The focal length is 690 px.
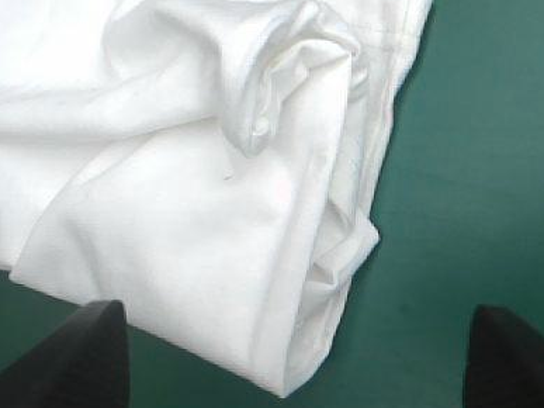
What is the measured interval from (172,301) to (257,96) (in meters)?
0.080

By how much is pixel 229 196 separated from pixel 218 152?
19 millimetres

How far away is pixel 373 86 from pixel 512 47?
0.160 feet

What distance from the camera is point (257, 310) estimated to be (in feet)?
0.766

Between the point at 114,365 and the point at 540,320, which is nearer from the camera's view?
the point at 114,365

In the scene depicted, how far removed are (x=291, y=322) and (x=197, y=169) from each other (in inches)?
2.57

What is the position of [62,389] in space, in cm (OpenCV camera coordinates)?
(-2.7, 2.4, 9.4)

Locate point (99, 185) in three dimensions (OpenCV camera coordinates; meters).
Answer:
(-0.066, -0.007, 0.266)

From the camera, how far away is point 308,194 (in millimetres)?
235

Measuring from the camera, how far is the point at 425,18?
0.244 m

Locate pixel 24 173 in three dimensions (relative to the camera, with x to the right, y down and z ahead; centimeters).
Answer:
(-10.4, -1.3, 29.7)

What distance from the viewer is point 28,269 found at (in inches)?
11.18

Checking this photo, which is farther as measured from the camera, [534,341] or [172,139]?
[172,139]

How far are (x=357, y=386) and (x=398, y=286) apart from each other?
3.8cm

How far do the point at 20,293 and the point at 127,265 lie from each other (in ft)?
0.240

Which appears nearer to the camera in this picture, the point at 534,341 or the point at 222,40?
the point at 534,341

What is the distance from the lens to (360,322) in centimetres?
24.8

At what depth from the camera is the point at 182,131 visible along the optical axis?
0.852 ft

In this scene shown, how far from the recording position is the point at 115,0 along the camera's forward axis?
0.961ft

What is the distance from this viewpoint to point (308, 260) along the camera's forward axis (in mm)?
230

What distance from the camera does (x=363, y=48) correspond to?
0.250m
